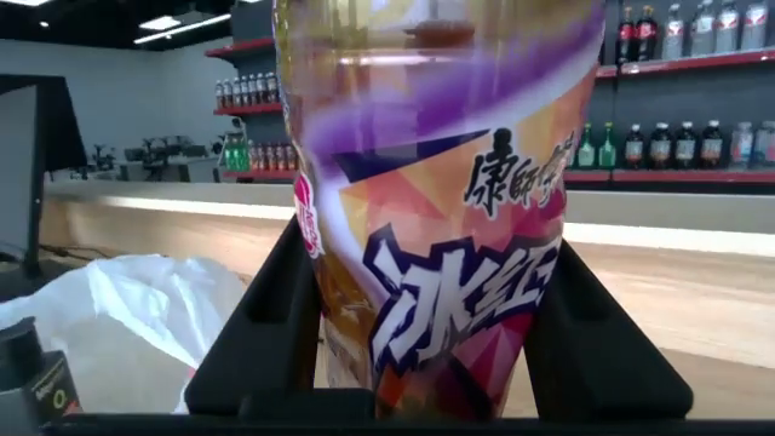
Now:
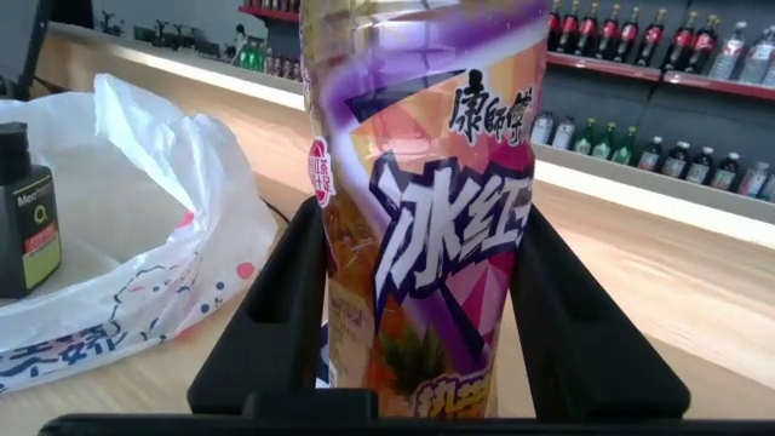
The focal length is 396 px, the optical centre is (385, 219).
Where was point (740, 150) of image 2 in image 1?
[718, 116]
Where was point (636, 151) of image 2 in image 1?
[619, 144]
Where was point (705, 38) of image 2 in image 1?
[646, 26]
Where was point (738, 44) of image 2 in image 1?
[678, 24]
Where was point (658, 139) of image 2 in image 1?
[636, 127]
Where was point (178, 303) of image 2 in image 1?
out of view
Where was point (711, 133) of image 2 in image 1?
[684, 108]
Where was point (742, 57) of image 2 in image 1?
[687, 34]
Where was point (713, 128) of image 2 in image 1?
[685, 103]
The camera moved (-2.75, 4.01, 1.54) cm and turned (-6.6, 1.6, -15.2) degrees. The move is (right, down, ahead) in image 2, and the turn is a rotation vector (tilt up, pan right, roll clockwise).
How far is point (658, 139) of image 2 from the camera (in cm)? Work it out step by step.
In image 1: (636, 127)
Lens distortion: small
Without the rotation = (636, 127) rotated by (6.6, -1.6, 15.2) degrees = (648, 149)
Parallax in x = 648 - 658 = -10 px
Pixels from centre = 648 - 385 = 263 px
Depth = (focal length * move right - pixels from centre * move ahead) / parallax = (396 * (-2.75) - 263 * 1.54) / (-10) = (-1089 - 405.02) / (-10) = -1494.02 / (-10) = 149.4 cm
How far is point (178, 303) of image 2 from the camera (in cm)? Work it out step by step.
In image 1: out of view, so can't triangulate
Estimated depth ~ 30.8 cm
